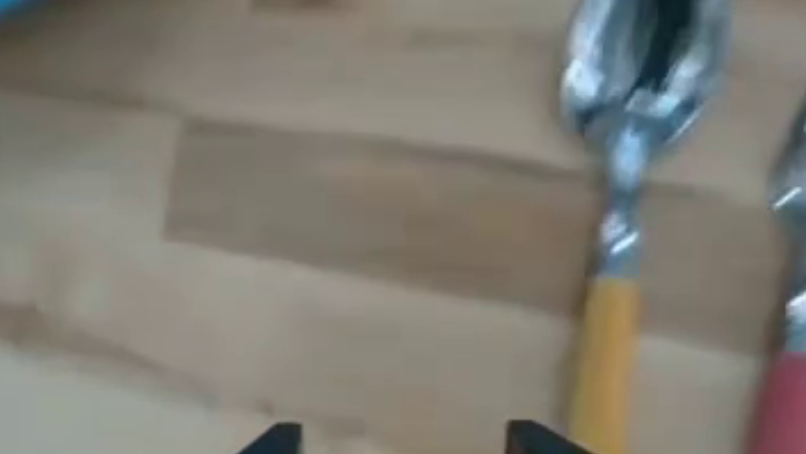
If the arm is centered on the yellow-handled spoon at (619, 185) and needs to be centered on the red-handled fork at (804, 277), does it move left or right in the camera view?
Answer:
right
If the camera image is displayed rotated a half-turn, which side, left or right, would the red-handled fork at (804, 277) be on relative to the yellow-handled spoon at (619, 185)?
Answer:
left
A scanner reads this picture one horizontal line at a time, beginning with the bottom line. Which of the yellow-handled spoon at (619, 185) or the red-handled fork at (804, 277) does it reach first?
Answer:
the red-handled fork
